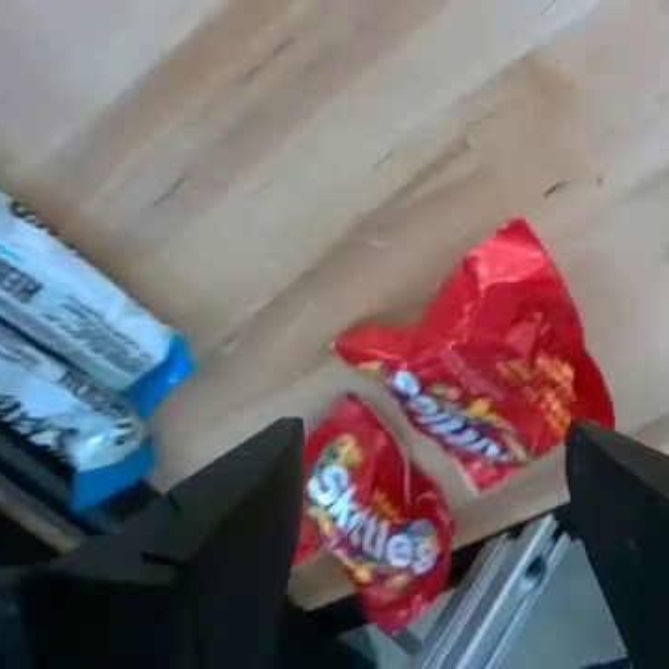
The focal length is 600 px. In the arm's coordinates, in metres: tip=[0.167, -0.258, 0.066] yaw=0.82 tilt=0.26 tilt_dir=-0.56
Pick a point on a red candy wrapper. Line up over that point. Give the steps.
Red candy wrapper: at (485, 370)
Spot straight below the gripper: (407, 265)
Gap right in the image ≈ 0.018 m
Gap up in the image ≈ -0.018 m
Image right, in the arm's axes = (cos(yaw), sin(yaw)) = (cos(0.82), sin(0.82)) = (0.682, 0.731)
Image up, in the arm's axes = (-sin(yaw), cos(yaw)) = (-0.731, 0.682)
Move = gap right × image right + gap up × image up = 0.018 × (0.682, 0.731) + (-0.018) × (-0.731, 0.682) = (0.025, 0.001) m
Target = tip + move = (0.167, -0.258) + (0.025, 0.001) = (0.192, -0.257) m
Distance to move = √(0.025² + 0.001²) = 0.025 m
Lined up to begin with (within 0.02 m)? 0.025 ≥ 0.02, so no
